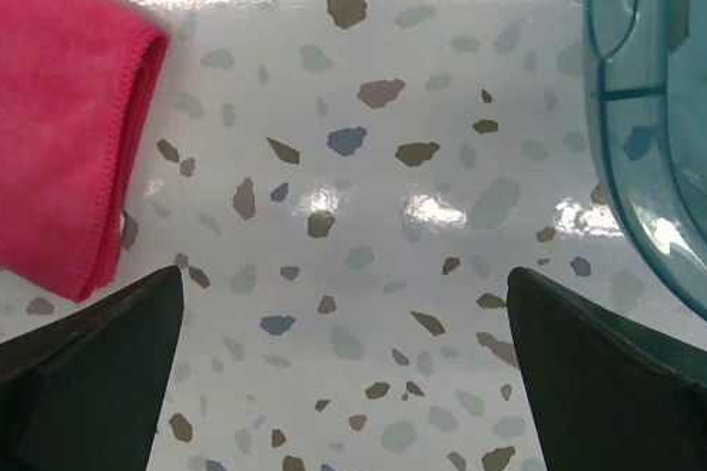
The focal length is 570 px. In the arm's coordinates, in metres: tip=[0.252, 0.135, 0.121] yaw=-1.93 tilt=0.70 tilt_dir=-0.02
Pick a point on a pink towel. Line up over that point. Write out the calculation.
Pink towel: pixel (17, 73)
Spot straight below the gripper: (413, 201)
Gap right in the image ~ -0.193 m
Gap up in the image ~ 0.058 m
Image right, in the arm's axes = (cos(yaw), sin(yaw)) = (cos(-1.93), sin(-1.93)) = (-0.352, -0.936)
Image up, in the arm's axes = (-sin(yaw), cos(yaw)) = (0.936, -0.352)
Move = gap right * image right + gap up * image up = -0.193 * (-0.352, -0.936) + 0.058 * (0.936, -0.352) = (0.122, 0.160) m
New position = tip + move = (0.252, 0.135) + (0.122, 0.160) = (0.374, 0.295) m
Length of the move = sqrt(0.122**2 + 0.160**2) = 0.201 m
Lined up before moving (within 0.02 m)? 0.201 >= 0.02, so no
